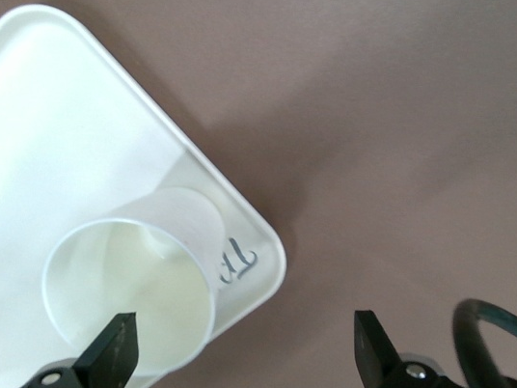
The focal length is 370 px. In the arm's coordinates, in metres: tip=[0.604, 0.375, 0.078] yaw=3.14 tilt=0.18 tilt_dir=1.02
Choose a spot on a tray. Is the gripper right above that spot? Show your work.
Tray: pixel (66, 141)
Going straight down, the gripper lands at: (262, 248)
Error right in the picture ≈ -0.116 m
Error up in the picture ≈ 0.067 m
Picture right, in the arm's axes = (cos(yaw), sin(yaw)) = (cos(3.14), sin(3.14)) = (-1.000, 0.002)
Picture up, in the arm's axes = (-sin(yaw), cos(yaw)) = (-0.002, -1.000)
Move = error right · picture right + error up · picture up = -0.116 · (-1.000, 0.002) + 0.067 · (-0.002, -1.000) = (0.116, -0.067) m
New position = tip + move = (0.604, 0.375) + (0.116, -0.067) = (0.720, 0.308) m
Length of the move = √(0.116² + (-0.067)²) = 0.134 m
Lined up (within 0.02 m)? 0.134 ≥ 0.02, so no
